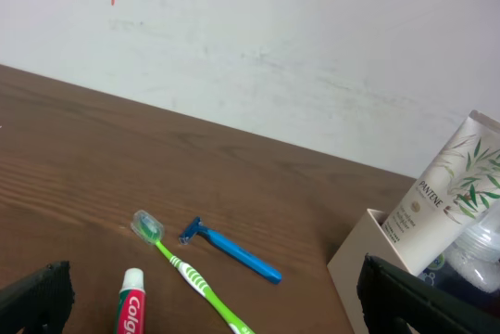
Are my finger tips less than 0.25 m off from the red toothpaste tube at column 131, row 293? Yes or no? Yes
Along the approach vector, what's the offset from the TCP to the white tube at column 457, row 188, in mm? 140 mm
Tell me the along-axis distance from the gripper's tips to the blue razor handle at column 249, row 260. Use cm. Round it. 17 cm
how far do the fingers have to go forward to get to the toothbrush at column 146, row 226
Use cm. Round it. 18 cm
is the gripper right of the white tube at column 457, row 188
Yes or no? No
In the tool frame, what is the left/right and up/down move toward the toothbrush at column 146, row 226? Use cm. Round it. 7 cm to the left / 12 cm down
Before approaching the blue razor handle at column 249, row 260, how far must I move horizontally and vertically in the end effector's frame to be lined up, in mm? 42 mm to the right / 155 mm down
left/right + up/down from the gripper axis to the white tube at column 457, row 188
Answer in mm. 202 mm to the right / 50 mm down
